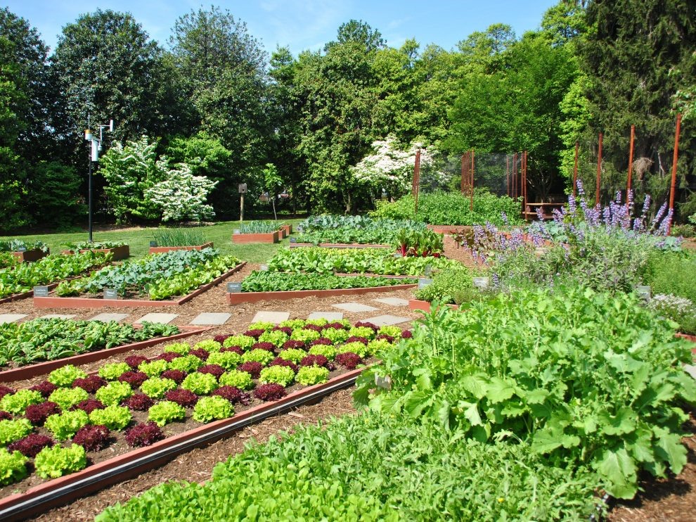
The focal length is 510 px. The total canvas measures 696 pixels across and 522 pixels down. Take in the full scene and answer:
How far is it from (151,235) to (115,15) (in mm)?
12811

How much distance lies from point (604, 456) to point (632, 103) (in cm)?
1682

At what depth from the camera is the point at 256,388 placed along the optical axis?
13.0ft

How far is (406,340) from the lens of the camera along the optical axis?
3.23 meters

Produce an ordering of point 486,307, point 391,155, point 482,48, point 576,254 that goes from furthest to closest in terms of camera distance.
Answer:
1. point 482,48
2. point 391,155
3. point 576,254
4. point 486,307

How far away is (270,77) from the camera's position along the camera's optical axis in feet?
100

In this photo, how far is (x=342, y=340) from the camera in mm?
5133

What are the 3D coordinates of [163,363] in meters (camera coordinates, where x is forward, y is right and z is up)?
(4.35, -1.58, -0.88)

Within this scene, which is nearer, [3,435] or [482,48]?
[3,435]

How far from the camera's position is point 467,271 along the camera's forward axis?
7223 mm

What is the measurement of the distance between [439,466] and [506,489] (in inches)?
11.9

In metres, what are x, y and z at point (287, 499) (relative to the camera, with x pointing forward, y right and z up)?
(1.98, -0.24, -0.94)

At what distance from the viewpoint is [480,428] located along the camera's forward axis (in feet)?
8.84

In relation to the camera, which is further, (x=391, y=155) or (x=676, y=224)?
(x=391, y=155)

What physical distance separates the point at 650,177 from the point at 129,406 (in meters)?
16.6

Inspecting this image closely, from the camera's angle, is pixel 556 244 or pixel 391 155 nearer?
pixel 556 244

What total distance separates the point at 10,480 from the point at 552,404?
115 inches

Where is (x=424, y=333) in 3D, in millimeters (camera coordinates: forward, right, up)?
(3344, 508, -476)

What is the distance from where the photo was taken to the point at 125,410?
3428 millimetres

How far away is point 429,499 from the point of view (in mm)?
2105

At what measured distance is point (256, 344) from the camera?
4.79 metres

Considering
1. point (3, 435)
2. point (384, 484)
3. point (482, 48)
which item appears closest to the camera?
point (384, 484)

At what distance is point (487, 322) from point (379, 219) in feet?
40.5
